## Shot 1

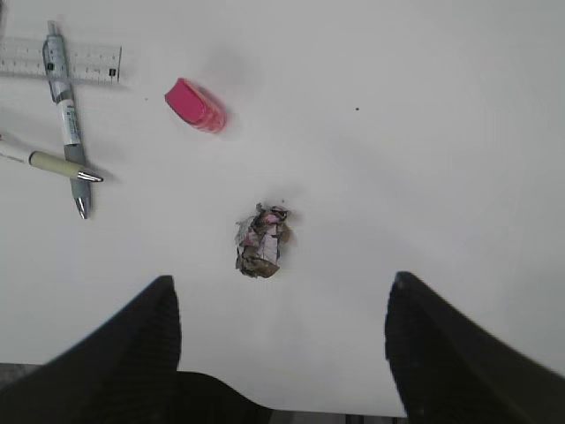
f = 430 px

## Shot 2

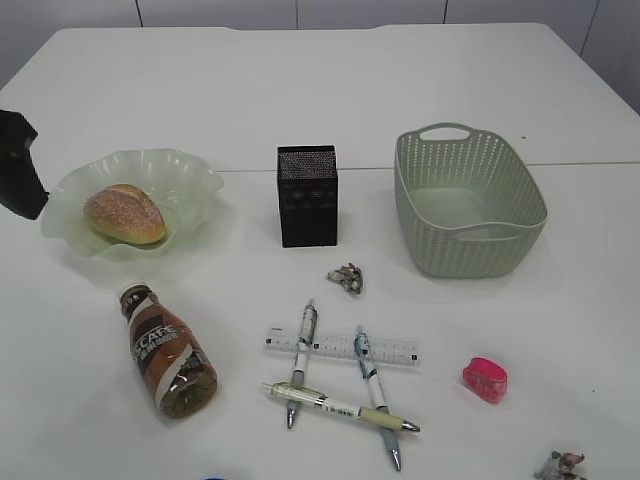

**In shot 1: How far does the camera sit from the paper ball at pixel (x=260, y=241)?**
about 28.7 cm

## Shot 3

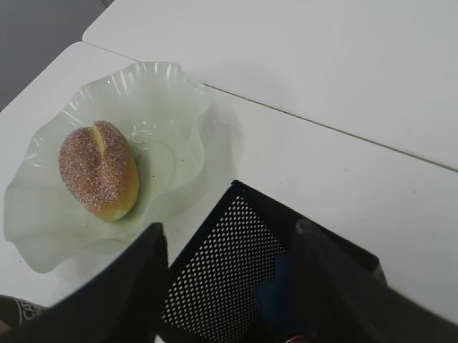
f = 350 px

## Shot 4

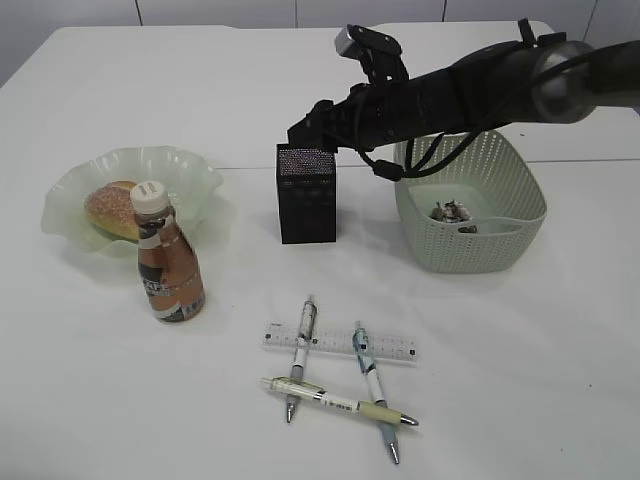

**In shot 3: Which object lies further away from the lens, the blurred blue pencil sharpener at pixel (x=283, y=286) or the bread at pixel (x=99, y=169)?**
the bread

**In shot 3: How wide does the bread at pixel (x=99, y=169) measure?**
about 6.4 cm

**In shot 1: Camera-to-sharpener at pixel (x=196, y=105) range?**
about 27.6 cm

